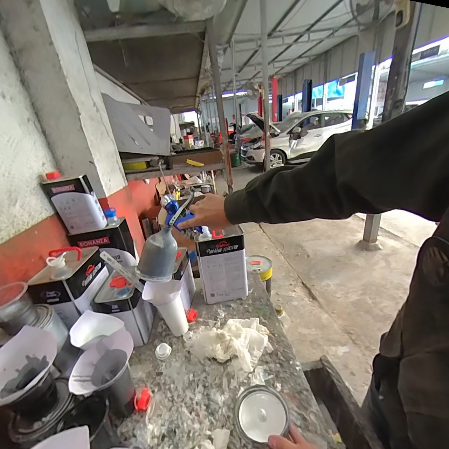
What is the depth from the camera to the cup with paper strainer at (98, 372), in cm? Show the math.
Edge pixels: (123, 327), (123, 417)
True size parallel to the image plane ≈ 20.1 cm
Apparent size = 417 - 327 = 90 px
Focal length ≈ 220 px
Distance from the camera = focal length * true size / apparent size = 220 * 20.1 / 90 = 49.1 cm
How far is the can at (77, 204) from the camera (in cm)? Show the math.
Edge pixels: (62, 178), (87, 232)
True size parallel to the image plane ≈ 19.5 cm
Apparent size = sqrt((87 - 62)^2 + (232 - 178)^2) = 60 px
Distance from the camera = focal length * true size / apparent size = 220 * 19.5 / 60 = 71.5 cm
